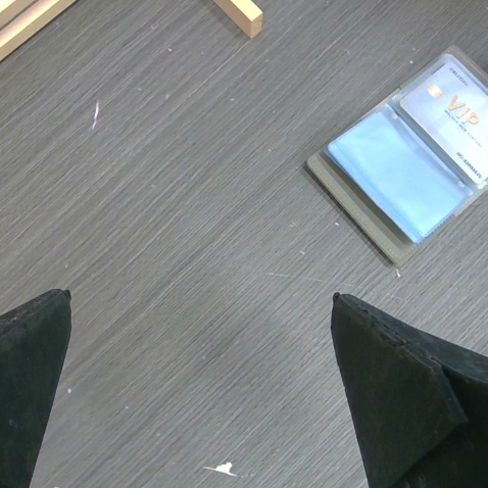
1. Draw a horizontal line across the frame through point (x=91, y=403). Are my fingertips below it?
no
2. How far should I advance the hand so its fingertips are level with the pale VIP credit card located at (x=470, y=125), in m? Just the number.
0.199
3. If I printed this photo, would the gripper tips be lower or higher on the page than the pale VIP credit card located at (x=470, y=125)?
lower
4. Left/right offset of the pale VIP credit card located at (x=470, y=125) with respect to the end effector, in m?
right: 0.200
